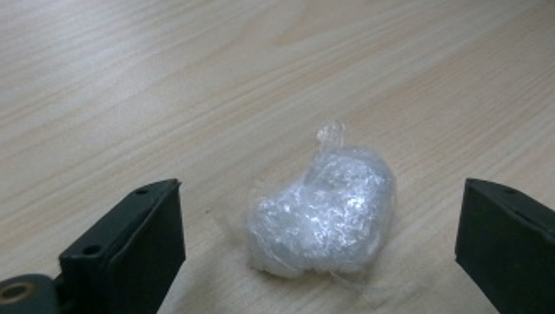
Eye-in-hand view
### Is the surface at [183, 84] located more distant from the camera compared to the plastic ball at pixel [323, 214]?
Yes

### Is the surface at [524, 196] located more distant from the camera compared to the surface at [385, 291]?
No

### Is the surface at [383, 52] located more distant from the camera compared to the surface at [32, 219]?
Yes

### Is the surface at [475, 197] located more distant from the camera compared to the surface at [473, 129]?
No

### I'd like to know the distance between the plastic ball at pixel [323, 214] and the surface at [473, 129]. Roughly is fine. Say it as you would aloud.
Three inches

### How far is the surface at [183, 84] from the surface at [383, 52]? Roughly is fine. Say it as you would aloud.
Four inches

